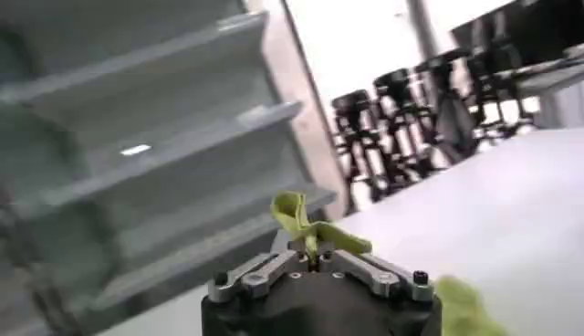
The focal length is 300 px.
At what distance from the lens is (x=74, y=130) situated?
126.8 cm

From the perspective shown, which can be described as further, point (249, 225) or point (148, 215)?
point (148, 215)

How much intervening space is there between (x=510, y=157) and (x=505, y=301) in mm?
489

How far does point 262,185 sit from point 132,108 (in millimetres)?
671

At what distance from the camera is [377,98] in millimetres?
1338

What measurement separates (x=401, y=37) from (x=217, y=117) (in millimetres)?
1264

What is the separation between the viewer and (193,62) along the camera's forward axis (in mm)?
1254

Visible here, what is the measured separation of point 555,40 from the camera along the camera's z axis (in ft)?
4.83

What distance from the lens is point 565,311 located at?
281 millimetres

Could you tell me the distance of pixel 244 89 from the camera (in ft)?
4.73

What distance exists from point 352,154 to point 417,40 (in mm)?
1040

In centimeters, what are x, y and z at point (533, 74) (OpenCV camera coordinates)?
(143.0, -57.8, 177.5)

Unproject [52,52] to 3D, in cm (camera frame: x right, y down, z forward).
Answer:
(-100.5, -49.8, 124.8)

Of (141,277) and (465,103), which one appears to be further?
(465,103)

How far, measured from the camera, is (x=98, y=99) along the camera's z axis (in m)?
1.24

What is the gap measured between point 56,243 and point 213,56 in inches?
38.06

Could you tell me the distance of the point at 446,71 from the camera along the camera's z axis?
1.45m

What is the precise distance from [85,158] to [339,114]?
3.677 ft

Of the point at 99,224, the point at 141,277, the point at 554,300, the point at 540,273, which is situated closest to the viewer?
the point at 554,300

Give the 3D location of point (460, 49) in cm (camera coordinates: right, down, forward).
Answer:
(75.8, -55.2, 135.3)

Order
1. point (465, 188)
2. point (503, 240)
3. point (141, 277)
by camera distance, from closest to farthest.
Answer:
point (503, 240) → point (465, 188) → point (141, 277)

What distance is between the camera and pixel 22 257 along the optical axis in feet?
2.69
